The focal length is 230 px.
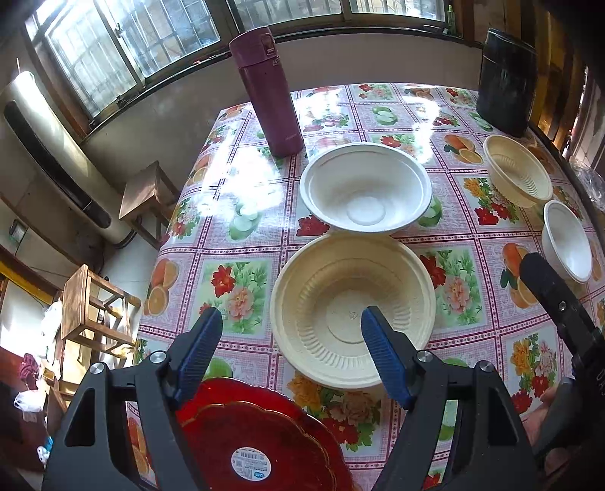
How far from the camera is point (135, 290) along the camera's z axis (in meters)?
1.300

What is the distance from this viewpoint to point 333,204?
292mm

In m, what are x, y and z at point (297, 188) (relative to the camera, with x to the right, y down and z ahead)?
(0.010, -0.086, 0.332)

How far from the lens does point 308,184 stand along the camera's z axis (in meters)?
0.266

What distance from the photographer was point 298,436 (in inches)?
6.10

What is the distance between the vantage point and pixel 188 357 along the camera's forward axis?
75mm

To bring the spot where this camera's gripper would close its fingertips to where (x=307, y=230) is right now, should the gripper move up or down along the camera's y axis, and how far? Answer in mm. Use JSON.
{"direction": "up", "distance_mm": 56}

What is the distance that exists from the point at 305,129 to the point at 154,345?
0.445 m

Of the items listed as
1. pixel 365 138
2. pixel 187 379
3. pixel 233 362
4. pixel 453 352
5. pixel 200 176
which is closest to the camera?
pixel 187 379

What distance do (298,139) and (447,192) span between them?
25.1 centimetres

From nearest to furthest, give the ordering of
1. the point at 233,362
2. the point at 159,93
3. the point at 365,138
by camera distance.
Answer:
the point at 233,362, the point at 365,138, the point at 159,93

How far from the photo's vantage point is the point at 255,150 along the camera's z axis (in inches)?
16.30

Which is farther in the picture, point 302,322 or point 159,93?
point 159,93

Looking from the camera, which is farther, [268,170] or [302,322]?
[268,170]

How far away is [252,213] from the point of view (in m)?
0.328

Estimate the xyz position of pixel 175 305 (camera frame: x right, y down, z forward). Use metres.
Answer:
(-0.150, 0.074, 0.271)

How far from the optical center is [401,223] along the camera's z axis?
19.9cm

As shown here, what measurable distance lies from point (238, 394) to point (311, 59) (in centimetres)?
124.7

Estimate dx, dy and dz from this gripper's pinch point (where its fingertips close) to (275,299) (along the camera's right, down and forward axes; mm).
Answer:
(-13, 11, 72)

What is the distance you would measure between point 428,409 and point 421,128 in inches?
18.08

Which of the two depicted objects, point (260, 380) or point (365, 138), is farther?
point (365, 138)

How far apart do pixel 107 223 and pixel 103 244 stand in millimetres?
416

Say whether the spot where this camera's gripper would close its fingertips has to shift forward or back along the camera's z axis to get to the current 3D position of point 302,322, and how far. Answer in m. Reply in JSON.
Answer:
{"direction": "forward", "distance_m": 0.092}

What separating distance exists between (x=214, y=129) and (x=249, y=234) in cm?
36.8

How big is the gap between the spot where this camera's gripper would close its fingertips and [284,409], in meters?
0.102

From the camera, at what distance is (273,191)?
341 millimetres

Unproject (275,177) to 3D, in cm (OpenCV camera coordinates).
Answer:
(-2.4, -11.1, 35.6)
